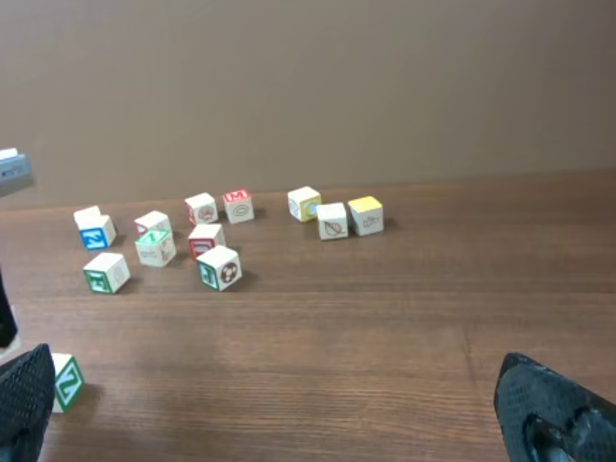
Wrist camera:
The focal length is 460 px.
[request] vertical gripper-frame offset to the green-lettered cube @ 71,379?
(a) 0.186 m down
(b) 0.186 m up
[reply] (a) 0.186 m down
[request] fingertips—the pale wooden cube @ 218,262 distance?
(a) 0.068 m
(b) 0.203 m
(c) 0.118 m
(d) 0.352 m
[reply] (d) 0.352 m
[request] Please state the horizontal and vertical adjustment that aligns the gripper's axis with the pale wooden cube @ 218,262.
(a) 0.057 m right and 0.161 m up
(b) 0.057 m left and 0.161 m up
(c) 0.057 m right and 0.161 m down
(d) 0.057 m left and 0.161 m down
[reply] (d) 0.057 m left and 0.161 m down
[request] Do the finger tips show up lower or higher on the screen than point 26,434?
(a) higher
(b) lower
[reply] (a) higher
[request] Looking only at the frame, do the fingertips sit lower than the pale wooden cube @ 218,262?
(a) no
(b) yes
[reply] (b) yes
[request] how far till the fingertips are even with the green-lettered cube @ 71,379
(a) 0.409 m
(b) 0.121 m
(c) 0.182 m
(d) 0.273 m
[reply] (c) 0.182 m
